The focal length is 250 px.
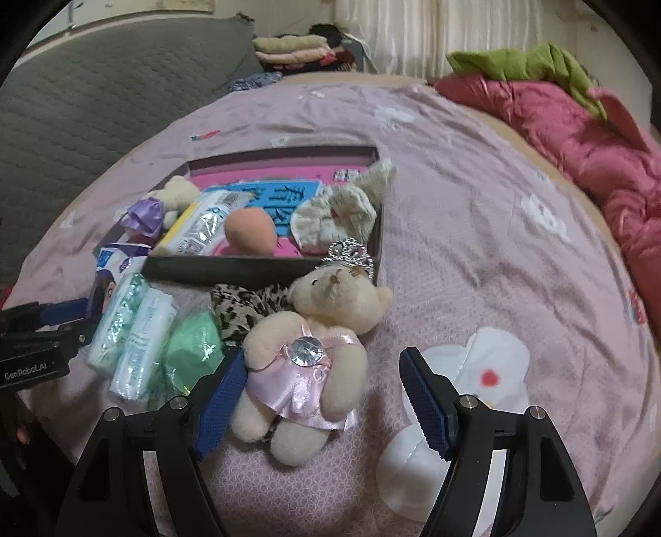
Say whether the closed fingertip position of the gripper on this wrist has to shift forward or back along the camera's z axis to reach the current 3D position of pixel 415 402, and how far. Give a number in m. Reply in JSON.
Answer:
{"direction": "back", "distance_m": 0.039}

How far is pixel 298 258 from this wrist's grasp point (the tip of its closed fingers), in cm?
6.1

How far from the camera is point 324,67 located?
1307 millimetres

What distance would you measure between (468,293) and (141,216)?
0.321 metres

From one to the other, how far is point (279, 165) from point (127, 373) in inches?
12.52

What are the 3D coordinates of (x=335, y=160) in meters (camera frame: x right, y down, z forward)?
(0.012, -0.166, 0.317)

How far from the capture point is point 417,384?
92 mm

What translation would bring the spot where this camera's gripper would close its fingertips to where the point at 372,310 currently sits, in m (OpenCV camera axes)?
(0.022, -0.023, 0.001)

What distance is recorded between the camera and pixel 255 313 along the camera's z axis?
0.142 metres

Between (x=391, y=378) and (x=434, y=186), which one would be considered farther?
(x=434, y=186)

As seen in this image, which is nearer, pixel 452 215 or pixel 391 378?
pixel 391 378

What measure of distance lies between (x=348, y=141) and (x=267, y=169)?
138 mm

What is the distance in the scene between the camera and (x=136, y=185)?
34.7cm

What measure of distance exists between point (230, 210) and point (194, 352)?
0.156 metres

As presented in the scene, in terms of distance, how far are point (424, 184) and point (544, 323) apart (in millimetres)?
202

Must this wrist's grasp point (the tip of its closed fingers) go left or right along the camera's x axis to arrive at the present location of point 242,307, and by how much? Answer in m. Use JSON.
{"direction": "left", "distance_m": 0.049}

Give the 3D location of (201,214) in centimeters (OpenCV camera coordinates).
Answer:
(-12.0, -6.6, 21.8)

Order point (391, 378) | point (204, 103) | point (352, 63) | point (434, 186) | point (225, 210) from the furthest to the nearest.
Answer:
point (352, 63)
point (204, 103)
point (434, 186)
point (225, 210)
point (391, 378)

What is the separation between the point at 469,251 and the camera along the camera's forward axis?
20.4 cm

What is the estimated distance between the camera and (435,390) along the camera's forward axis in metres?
0.080

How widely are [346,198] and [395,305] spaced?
79 millimetres

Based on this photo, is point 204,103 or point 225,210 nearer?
point 225,210

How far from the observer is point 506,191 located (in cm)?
27.0

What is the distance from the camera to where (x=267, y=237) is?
7.18 inches

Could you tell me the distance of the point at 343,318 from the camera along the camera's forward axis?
12.5cm

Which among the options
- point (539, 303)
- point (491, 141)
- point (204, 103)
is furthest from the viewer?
point (204, 103)

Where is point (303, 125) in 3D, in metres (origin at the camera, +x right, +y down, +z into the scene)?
(-0.043, -0.296, 0.414)
